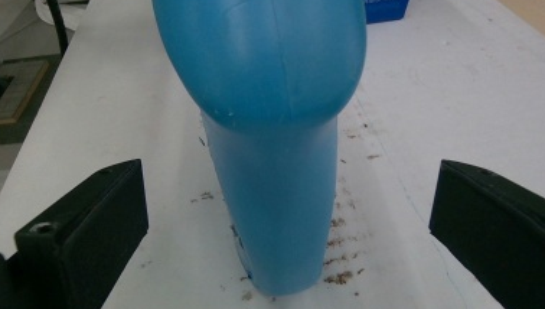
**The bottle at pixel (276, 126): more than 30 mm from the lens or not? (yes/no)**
yes

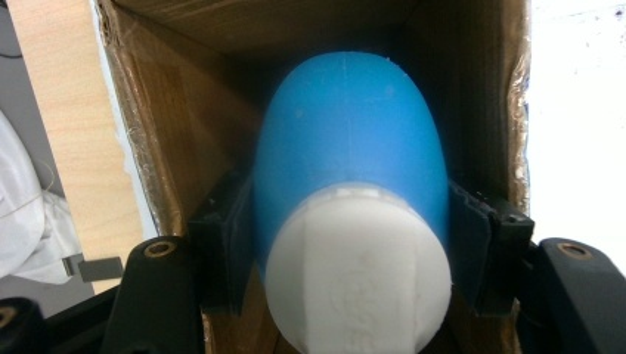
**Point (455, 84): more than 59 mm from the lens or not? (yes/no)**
yes

